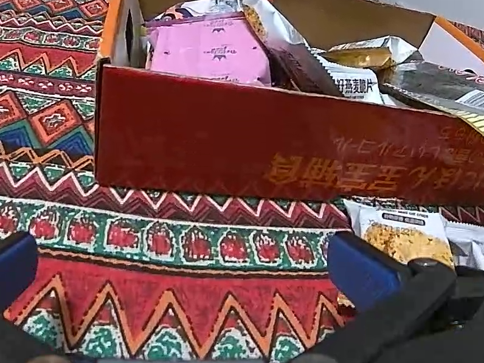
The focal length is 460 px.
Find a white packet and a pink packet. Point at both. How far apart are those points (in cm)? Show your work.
White packet: at (480, 248), depth ≈ 19.9 cm
Pink packet: at (209, 47), depth ≈ 24.2 cm
Gap across the image ≈ 18.0 cm
Depth gap = 24.2 - 19.9 = 4.3 cm
Distance = sqrt(gap across the image^2 + depth gap^2) = sqrt(18.0^2 + 4.3^2) = 18.5 cm
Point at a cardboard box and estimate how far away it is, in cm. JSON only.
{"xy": [172, 132], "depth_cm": 21.1}
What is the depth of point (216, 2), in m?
0.31
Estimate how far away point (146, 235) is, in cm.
20.7
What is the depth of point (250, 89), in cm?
19.7
